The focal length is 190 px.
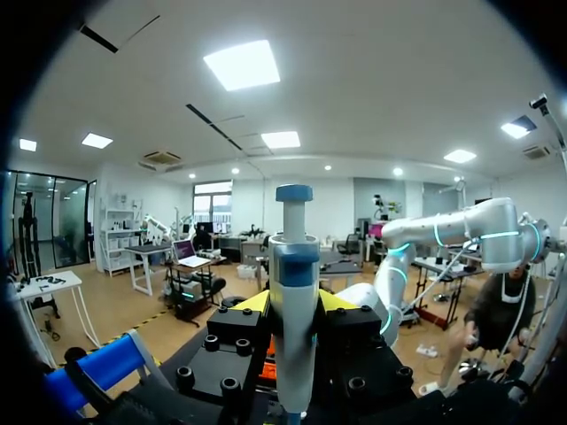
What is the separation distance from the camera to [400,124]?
7.080 ft

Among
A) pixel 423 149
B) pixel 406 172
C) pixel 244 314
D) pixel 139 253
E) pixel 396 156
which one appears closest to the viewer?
pixel 244 314

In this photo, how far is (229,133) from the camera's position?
2659 millimetres

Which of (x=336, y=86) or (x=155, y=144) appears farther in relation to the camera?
(x=155, y=144)

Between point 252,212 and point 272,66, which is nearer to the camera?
point 272,66

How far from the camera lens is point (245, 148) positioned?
11.116ft

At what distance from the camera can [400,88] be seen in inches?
54.12

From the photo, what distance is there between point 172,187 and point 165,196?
45.2cm

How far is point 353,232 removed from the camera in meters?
5.205

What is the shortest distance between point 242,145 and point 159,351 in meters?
3.414

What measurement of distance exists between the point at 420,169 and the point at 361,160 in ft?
5.677

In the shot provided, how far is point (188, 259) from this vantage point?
77.58 inches

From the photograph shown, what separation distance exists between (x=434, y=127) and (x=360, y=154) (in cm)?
177.2

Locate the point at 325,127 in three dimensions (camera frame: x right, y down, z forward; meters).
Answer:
(0.490, -1.440, 2.568)

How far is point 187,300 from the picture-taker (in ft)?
7.133

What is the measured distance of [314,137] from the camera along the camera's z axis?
297.4 centimetres

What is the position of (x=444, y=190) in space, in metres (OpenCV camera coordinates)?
(4.553, -0.943, 4.275)

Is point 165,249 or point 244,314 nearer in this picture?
point 244,314

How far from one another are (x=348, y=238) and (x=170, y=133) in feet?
14.922

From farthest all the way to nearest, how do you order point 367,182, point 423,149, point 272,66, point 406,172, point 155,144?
point 367,182, point 406,172, point 423,149, point 155,144, point 272,66

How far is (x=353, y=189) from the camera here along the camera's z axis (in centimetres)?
524.0

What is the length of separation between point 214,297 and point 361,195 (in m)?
4.575

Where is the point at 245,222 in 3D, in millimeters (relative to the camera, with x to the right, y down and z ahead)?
(-1393, 20, 5435)
